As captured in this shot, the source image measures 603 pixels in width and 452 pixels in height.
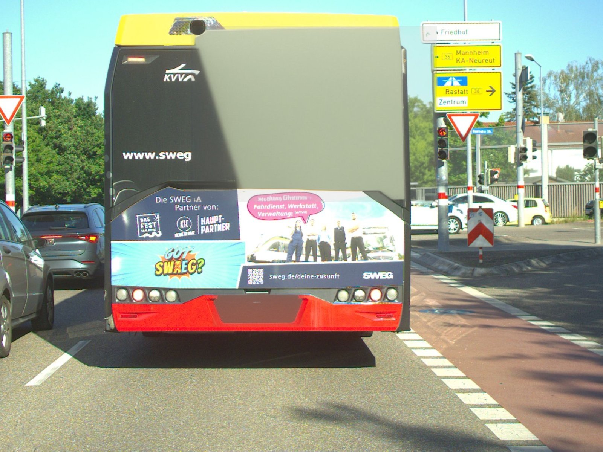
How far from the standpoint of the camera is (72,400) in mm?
9707

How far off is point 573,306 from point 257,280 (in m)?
8.73

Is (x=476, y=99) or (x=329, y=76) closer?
(x=329, y=76)

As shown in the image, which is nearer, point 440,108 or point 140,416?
point 140,416

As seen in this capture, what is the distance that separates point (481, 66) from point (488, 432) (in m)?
24.4

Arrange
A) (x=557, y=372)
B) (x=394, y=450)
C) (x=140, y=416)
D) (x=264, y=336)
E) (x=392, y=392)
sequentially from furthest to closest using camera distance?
(x=264, y=336)
(x=557, y=372)
(x=392, y=392)
(x=140, y=416)
(x=394, y=450)

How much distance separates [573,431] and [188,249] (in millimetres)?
3562

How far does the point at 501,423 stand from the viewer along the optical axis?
874 cm

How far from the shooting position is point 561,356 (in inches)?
491

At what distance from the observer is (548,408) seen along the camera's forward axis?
9436 millimetres

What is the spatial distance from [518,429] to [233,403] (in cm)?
222

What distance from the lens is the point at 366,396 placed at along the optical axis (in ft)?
32.7

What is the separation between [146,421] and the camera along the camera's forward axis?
8.88 metres

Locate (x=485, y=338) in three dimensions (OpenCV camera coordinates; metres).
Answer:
(2.00, 1.21, 14.02)

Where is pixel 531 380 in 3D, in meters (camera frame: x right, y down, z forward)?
(1.92, 1.29, 10.82)

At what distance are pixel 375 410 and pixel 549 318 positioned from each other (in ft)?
24.3

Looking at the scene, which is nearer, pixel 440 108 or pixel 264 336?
pixel 264 336

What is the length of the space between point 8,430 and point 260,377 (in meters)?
2.99

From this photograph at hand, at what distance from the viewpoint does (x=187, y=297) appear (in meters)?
10.6

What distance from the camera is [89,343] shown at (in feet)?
43.9

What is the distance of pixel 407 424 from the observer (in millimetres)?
8740

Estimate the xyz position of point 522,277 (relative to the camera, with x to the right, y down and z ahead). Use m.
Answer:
(4.19, 0.97, 24.60)

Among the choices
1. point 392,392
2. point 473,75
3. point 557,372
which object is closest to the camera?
point 392,392
